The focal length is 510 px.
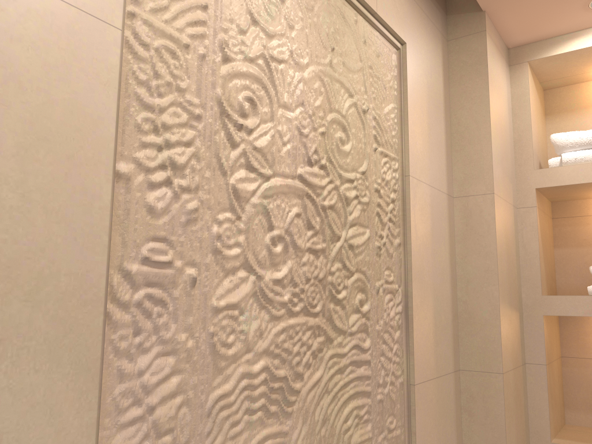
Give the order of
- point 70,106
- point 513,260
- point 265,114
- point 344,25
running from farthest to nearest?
point 513,260 → point 344,25 → point 265,114 → point 70,106

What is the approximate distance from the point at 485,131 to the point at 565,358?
116 cm

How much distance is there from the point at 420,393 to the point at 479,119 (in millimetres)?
1036

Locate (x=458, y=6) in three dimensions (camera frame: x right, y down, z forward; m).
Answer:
(0.65, -0.86, 2.05)

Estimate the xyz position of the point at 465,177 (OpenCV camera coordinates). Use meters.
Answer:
(0.64, -0.17, 1.95)

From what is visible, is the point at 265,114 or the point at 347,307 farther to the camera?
the point at 347,307

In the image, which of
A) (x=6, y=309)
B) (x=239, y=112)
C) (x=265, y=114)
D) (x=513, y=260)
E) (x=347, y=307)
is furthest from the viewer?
(x=513, y=260)

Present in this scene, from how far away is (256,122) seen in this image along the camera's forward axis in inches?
41.1

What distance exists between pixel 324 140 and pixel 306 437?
682 mm

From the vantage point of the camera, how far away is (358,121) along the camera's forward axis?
1422 millimetres

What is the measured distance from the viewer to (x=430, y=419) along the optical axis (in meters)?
1.60

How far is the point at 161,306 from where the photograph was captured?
810 mm

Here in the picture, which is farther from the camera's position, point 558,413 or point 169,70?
point 558,413

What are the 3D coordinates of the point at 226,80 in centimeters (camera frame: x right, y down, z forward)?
(-13, -27, 98)

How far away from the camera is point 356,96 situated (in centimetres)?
142

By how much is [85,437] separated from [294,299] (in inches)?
21.1

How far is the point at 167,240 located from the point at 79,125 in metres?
0.23

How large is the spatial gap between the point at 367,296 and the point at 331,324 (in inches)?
7.6

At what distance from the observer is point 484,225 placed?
1882mm

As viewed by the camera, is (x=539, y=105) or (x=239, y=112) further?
(x=539, y=105)

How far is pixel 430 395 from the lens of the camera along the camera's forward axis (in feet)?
5.33

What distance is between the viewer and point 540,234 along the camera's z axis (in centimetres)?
216

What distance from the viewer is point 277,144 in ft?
3.60
